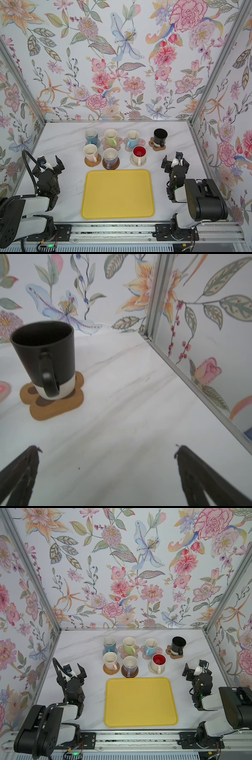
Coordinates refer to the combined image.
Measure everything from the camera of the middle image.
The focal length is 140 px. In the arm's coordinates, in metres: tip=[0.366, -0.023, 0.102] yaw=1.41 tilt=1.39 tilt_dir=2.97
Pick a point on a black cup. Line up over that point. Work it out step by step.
Black cup: at (45, 356)
Spot straight below the gripper: (103, 498)
Gap right in the picture ≈ -0.075 m
Gap up in the picture ≈ 0.111 m
Picture right, in the arm's axes = (cos(yaw), sin(yaw)) = (cos(1.41), sin(1.41)) = (0.160, 0.987)
Picture up, in the arm's axes = (-sin(yaw), cos(yaw)) = (-0.987, 0.160)
Move = gap right × picture right + gap up × picture up = -0.075 × (0.160, 0.987) + 0.111 × (-0.987, 0.160) = (-0.122, -0.056) m
New position = tip + move = (0.366, -0.023) + (-0.122, -0.056) = (0.244, -0.079) m
Length of the move = √((-0.122)² + (-0.056)²) = 0.134 m
Lined up before the move (within 0.02 m)? 0.134 ≥ 0.02, so no
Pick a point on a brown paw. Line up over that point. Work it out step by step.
Brown paw: at (51, 406)
Spot straight below the gripper: (103, 498)
Gap right in the picture ≈ -0.086 m
Gap up in the picture ≈ 0.112 m
Picture right, in the arm's axes = (cos(yaw), sin(yaw)) = (cos(1.41), sin(1.41)) = (0.160, 0.987)
Picture up, in the arm's axes = (-sin(yaw), cos(yaw)) = (-0.987, 0.160)
Move = gap right × picture right + gap up × picture up = -0.086 × (0.160, 0.987) + 0.112 × (-0.987, 0.160) = (-0.124, -0.067) m
New position = tip + move = (0.366, -0.023) + (-0.124, -0.067) = (0.242, -0.090) m
Length of the move = √((-0.124)² + (-0.067)²) = 0.141 m
Lined up before the move (within 0.02 m)? 0.141 ≥ 0.02, so no
